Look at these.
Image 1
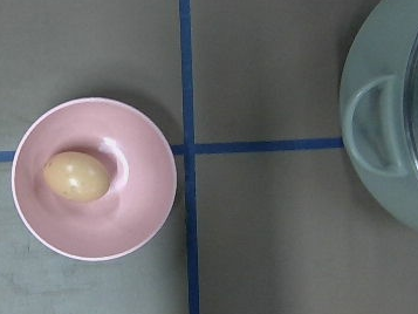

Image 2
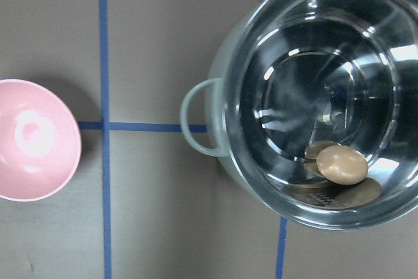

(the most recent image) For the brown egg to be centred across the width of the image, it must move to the left.
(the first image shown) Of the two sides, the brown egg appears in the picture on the left.
